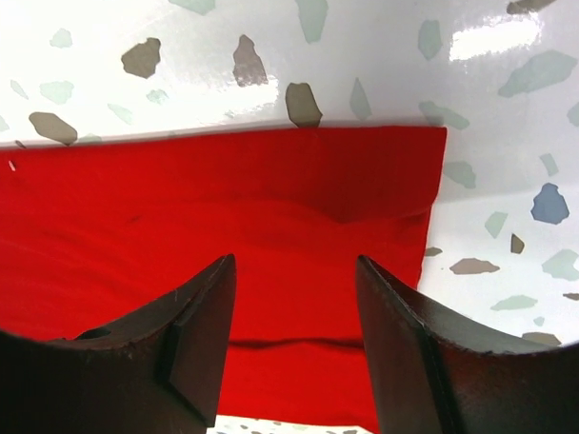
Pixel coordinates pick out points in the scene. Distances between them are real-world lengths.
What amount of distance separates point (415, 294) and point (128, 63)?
12.6cm

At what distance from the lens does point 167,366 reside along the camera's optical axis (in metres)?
0.072

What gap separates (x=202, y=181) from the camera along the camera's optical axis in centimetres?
16.3

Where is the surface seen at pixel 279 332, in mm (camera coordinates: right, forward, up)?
(-6, 238, -74)

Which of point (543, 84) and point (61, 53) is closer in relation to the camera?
point (543, 84)

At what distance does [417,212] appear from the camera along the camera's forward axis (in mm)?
155

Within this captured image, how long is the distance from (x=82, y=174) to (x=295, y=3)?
12.3cm

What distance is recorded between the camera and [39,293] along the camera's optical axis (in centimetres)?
26.5

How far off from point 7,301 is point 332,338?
0.245 m

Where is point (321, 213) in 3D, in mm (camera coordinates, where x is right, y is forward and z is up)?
(14, 165, 1)

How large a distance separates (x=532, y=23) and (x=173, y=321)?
0.125m

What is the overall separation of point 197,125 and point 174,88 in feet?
0.053

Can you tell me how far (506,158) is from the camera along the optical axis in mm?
133

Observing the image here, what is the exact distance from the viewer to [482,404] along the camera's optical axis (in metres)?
0.053

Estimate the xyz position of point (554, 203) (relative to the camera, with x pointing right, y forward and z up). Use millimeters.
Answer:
(103, 141, 5)

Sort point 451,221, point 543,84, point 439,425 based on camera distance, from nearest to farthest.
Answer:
point 439,425 → point 543,84 → point 451,221

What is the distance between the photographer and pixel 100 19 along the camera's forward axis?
128 millimetres

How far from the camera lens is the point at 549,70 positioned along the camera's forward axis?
111mm

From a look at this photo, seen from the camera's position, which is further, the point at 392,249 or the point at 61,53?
the point at 392,249

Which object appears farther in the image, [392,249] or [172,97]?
[392,249]

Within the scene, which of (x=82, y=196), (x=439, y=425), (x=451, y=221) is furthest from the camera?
(x=82, y=196)

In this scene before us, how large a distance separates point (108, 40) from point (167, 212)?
0.080m

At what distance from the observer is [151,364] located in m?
0.065
